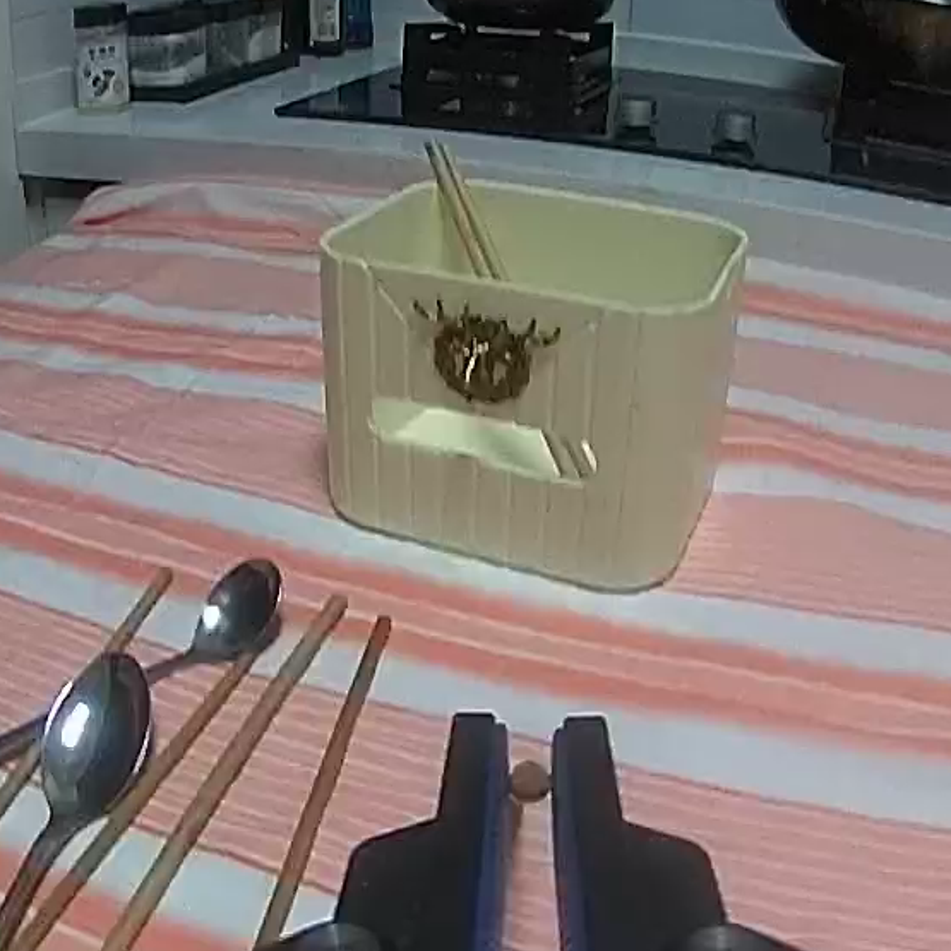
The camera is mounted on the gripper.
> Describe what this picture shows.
A black gripper holds a thin wooden stick over a pink-and-white striped cloth, with spoons and chopsticks lying at the left, a cream container holding chopsticks ahead, and a stove in the background.
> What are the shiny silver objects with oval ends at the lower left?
Metal spoons
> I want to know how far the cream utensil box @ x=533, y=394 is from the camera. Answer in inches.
16
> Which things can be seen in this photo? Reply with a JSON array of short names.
["cream container", "chopsticks", "metal spoons", "striped cloth", "black gripper", "stove", "pans", "seasoning jars", "countertop"]
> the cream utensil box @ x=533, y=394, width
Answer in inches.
7
